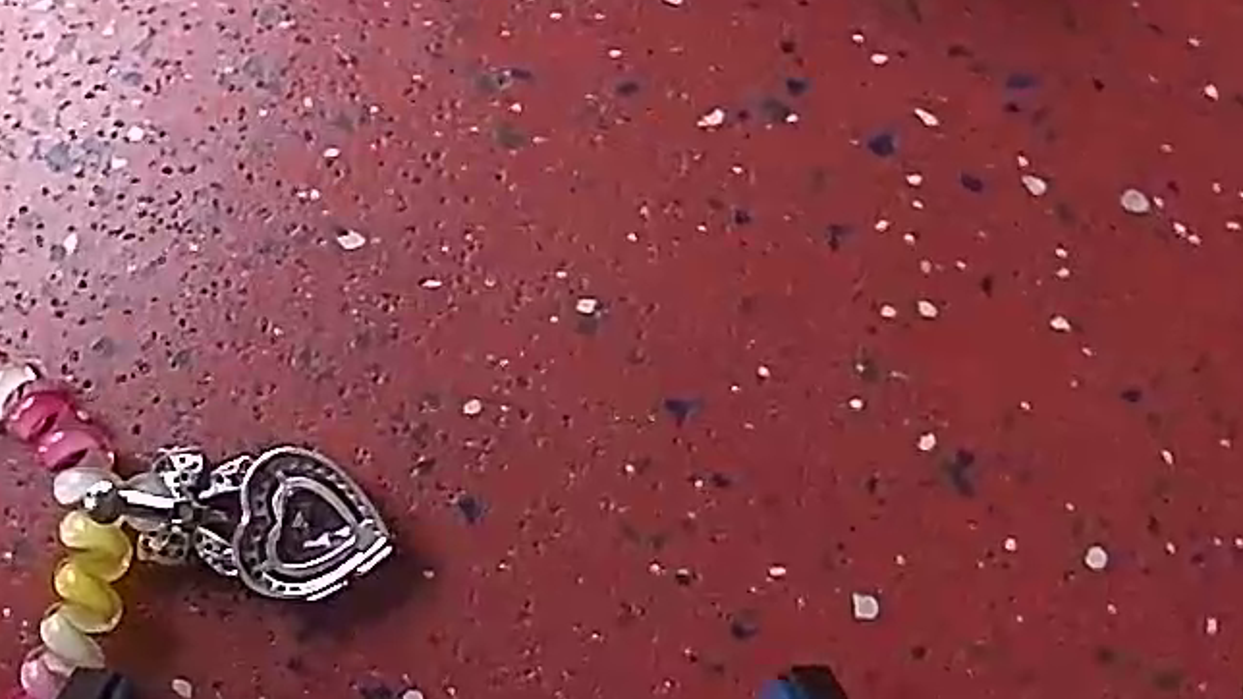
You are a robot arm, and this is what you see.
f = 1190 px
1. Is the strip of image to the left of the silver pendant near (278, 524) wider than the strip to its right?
No.
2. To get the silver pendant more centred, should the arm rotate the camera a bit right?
No.
